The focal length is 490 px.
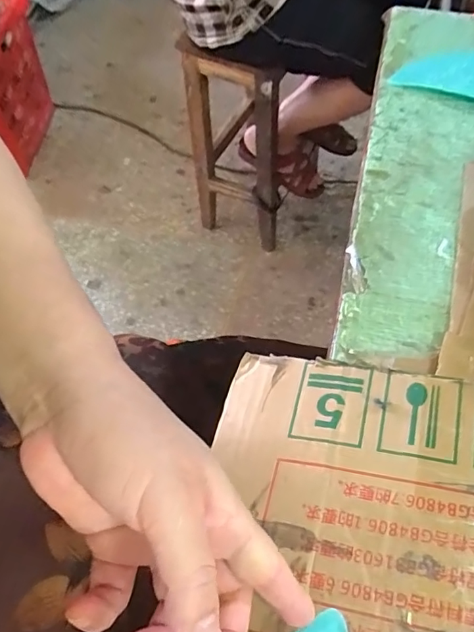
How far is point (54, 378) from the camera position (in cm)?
21.0

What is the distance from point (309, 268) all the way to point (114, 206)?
2.022ft

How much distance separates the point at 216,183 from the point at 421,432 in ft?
3.649

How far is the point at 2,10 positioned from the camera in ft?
5.213

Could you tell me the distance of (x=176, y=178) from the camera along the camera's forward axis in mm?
1589

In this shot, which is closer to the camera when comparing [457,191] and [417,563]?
[417,563]

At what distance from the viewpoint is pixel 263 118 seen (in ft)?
3.639

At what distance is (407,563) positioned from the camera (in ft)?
0.801

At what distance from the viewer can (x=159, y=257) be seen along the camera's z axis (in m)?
1.424

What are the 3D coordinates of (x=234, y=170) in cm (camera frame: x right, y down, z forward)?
(0.2, -42.1, 157.1)

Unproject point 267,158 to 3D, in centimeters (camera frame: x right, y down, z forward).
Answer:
(7.6, -34.4, 118.4)

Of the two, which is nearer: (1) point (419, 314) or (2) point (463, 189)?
(1) point (419, 314)

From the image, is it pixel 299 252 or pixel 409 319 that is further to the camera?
pixel 299 252

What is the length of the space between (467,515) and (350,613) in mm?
86

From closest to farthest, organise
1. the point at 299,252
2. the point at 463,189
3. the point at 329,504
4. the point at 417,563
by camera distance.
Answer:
the point at 417,563
the point at 329,504
the point at 463,189
the point at 299,252

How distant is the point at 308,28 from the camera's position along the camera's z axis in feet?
3.086

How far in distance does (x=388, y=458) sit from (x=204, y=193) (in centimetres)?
115.7

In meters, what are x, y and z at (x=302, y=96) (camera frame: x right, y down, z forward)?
(0.144, -0.443, 1.099)

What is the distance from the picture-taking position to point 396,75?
0.512 metres

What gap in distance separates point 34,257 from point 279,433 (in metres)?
0.171

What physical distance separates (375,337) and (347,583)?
0.170 metres

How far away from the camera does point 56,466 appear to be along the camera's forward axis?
20.5cm

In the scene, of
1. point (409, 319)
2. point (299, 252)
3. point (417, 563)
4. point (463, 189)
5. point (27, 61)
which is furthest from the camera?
point (27, 61)
